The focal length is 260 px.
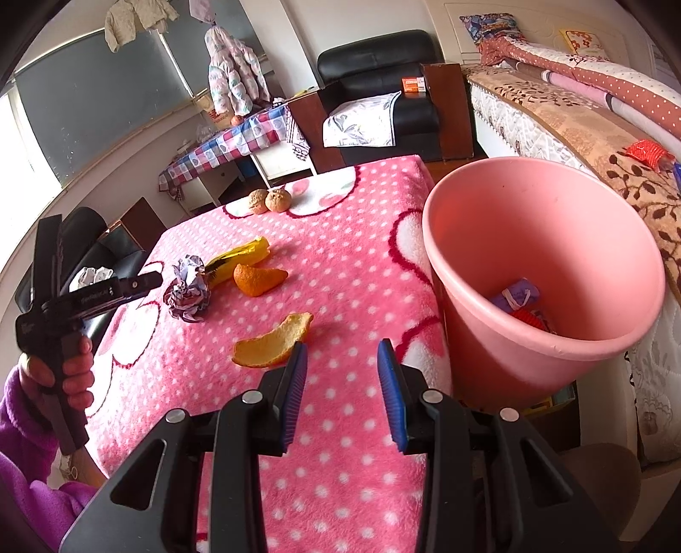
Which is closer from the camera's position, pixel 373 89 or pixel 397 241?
pixel 397 241

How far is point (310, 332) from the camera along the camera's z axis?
20.1cm

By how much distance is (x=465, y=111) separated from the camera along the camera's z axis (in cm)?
98.6

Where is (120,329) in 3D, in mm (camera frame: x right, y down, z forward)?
(-366, 81, 313)

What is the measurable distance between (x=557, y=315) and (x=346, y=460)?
13.34 inches

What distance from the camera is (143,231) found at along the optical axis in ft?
3.159

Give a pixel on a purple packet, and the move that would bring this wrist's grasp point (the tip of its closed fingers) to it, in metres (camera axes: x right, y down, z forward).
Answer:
(515, 296), offset (0.240, -0.015, 0.177)

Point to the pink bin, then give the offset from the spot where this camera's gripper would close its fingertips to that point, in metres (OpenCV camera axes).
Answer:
[532, 255], offset (0.249, -0.069, 0.148)

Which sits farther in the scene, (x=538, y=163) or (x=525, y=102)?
(x=525, y=102)

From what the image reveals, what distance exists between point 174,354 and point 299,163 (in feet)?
4.927

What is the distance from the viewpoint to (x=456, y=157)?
3.929 ft

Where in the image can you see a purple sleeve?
(30, 489)

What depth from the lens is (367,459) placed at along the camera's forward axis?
12.1 centimetres

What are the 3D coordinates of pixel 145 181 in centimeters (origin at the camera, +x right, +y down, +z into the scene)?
(-153.8, -77.9, 152.2)

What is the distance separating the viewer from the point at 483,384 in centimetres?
21.8

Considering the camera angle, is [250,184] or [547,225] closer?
[547,225]

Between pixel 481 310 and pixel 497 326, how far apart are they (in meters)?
0.013

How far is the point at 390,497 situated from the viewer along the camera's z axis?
100 millimetres

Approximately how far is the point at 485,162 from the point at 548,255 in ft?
0.498

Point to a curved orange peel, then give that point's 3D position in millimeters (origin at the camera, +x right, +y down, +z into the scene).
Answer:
(273,345), at (-53, 50, 193)

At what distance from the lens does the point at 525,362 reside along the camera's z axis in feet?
0.435
